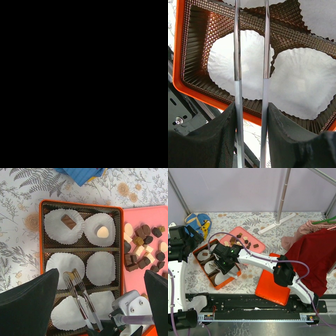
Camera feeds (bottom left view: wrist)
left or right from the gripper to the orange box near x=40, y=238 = left
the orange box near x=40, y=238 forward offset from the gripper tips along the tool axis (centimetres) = 14.7
